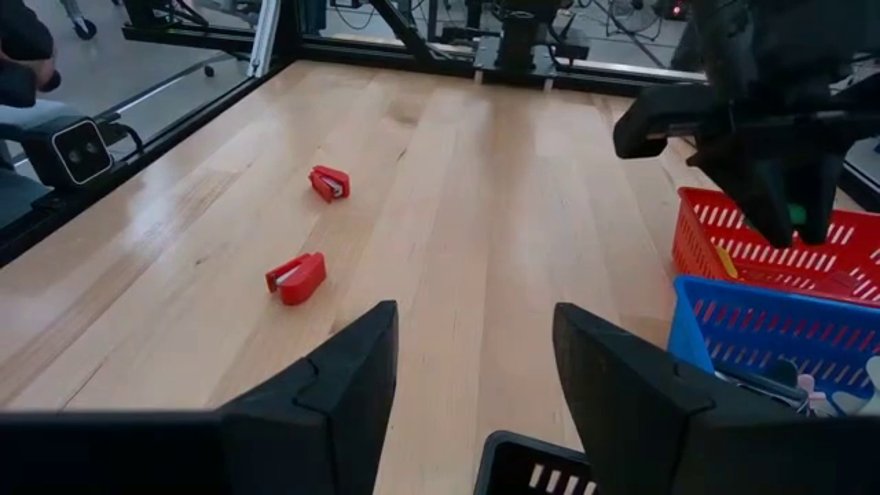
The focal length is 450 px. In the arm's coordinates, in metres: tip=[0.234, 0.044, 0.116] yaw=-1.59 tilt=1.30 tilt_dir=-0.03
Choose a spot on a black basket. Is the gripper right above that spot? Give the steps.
Black basket: at (530, 466)
Spot straight below the gripper: below the image
Offset right in the image ≈ 0.030 m
Offset up in the image ≈ 0.011 m
Image right, in the arm's axes = (cos(yaw), sin(yaw)) = (cos(-1.59), sin(-1.59)) = (-0.019, -1.000)
Image up, in the arm's axes = (-sin(yaw), cos(yaw)) = (1.000, -0.019)
Move = offset right * image right + offset up * image up = 0.030 * (-0.019, -1.000) + 0.011 * (1.000, -0.019) = (0.010, -0.030) m
Goal = tip + move = (0.234, 0.044) + (0.010, -0.030) = (0.244, 0.014) m
Length of the move = sqrt(0.010^2 + (-0.030)^2) = 0.032 m
Lined up (within 0.02 m)? 0.032 >= 0.02, so no
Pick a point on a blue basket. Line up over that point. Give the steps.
Blue basket: at (744, 325)
Spot straight below the gripper: below the image
Offset right in the image ≈ 0.174 m
Offset up in the image ≈ 0.103 m
Image right, in the arm's axes = (cos(yaw), sin(yaw)) = (cos(-1.59), sin(-1.59)) = (-0.019, -1.000)
Image up, in the arm's axes = (-sin(yaw), cos(yaw)) = (1.000, -0.019)
Move = offset right * image right + offset up * image up = 0.174 * (-0.019, -1.000) + 0.103 * (1.000, -0.019) = (0.100, -0.176) m
Goal = tip + move = (0.234, 0.044) + (0.100, -0.176) = (0.334, -0.132) m
Length of the move = sqrt(0.100^2 + (-0.176)^2) = 0.202 m
Lined up already (within 0.02 m)? 0.202 >= 0.02, so no
